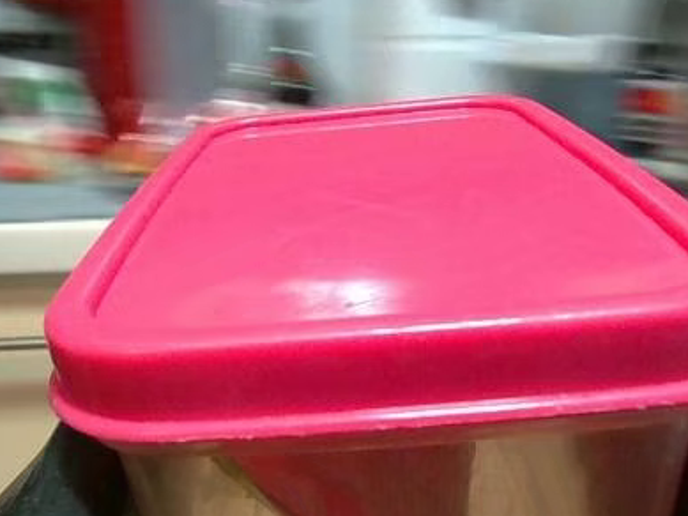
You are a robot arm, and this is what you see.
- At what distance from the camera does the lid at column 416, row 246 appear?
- I'd estimate 7.3 cm.
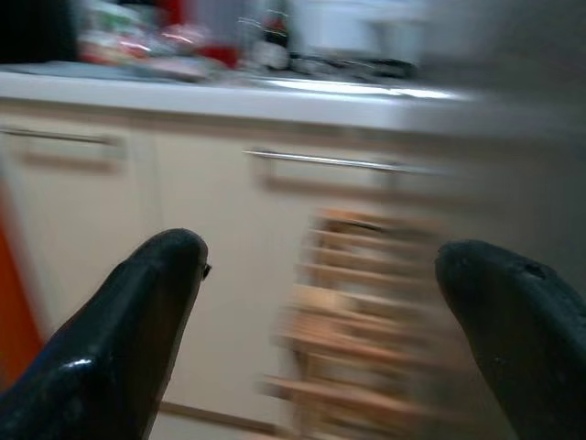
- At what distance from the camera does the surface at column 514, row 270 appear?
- I'd estimate 7.4 cm.
